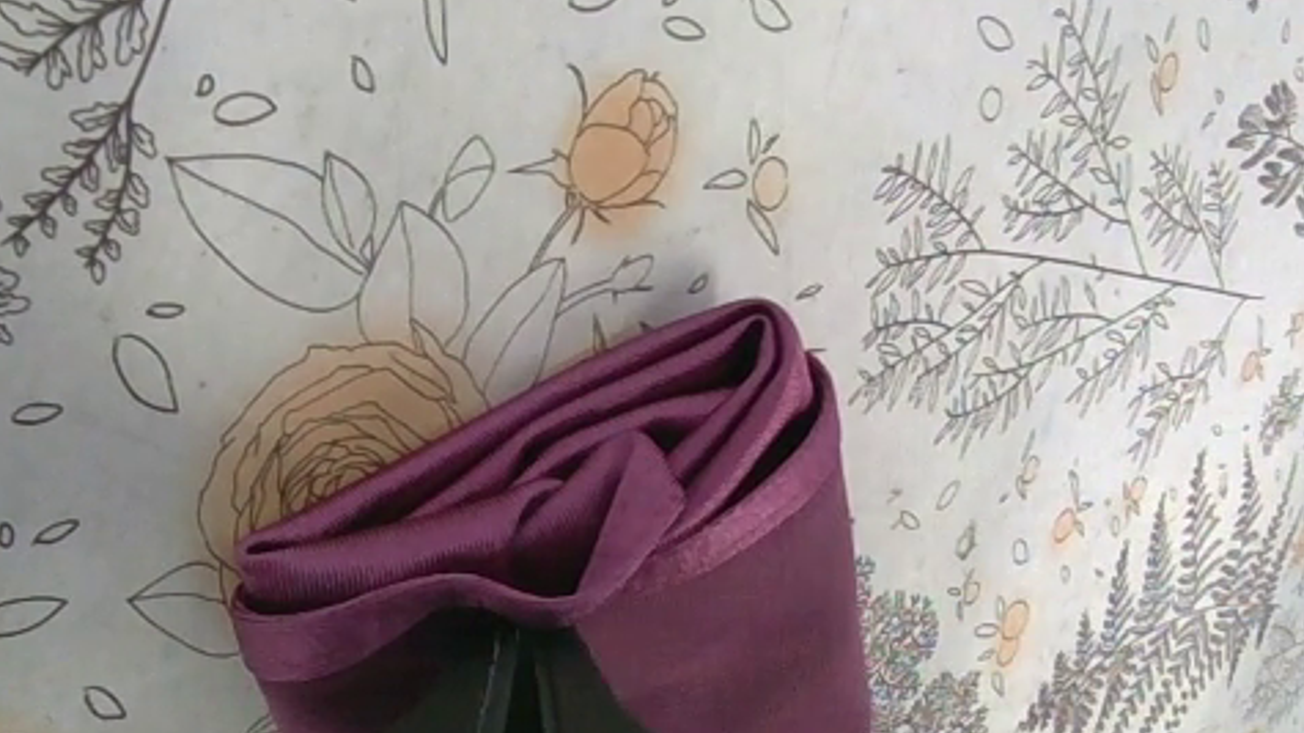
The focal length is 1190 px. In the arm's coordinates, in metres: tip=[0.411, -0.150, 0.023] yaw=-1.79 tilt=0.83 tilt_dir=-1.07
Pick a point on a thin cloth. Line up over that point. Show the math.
Thin cloth: at (627, 506)
Going straight down, the gripper lands at: (468, 592)
Error right in the image ~ 0.006 m
Error up in the image ~ 0.018 m
Image right, in the arm's axes = (cos(yaw), sin(yaw)) = (cos(-1.79), sin(-1.79)) = (-0.217, -0.976)
Image up, in the arm's axes = (-sin(yaw), cos(yaw)) = (0.976, -0.217)
Move = error right * image right + error up * image up = 0.006 * (-0.217, -0.976) + 0.018 * (0.976, -0.217) = (0.016, -0.010) m
Target = tip + move = (0.411, -0.150) + (0.016, -0.010) = (0.427, -0.160) m
Length of the move = sqrt(0.016**2 + (-0.010)**2) = 0.019 m
Lined up already (within 0.02 m)? 0.019 < 0.02, so yes
